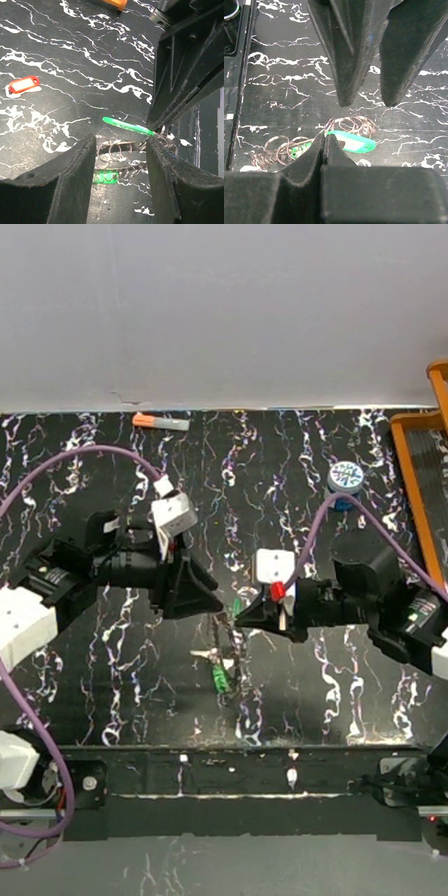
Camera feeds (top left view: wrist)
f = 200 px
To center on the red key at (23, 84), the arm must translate left.
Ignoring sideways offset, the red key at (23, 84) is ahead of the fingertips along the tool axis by 17 cm.
